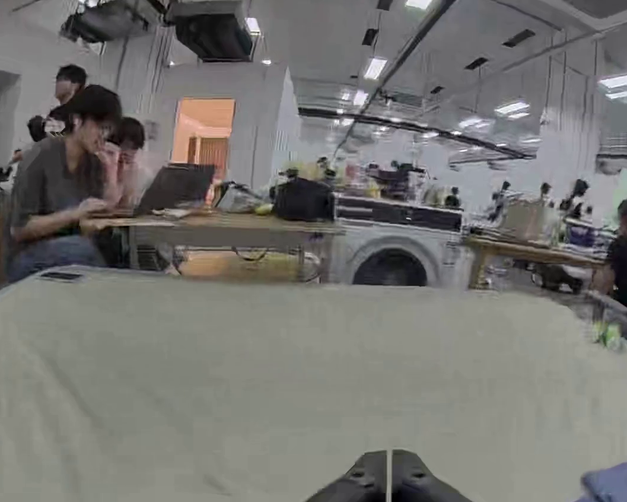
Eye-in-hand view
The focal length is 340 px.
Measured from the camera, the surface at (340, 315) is 0.827 metres away.
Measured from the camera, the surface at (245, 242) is 1.333 metres away.
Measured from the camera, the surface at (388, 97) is 8.000 metres away.
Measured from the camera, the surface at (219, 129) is 5.964 metres away.
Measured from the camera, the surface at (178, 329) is 0.674 metres away.
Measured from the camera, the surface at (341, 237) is 1.422 metres away.
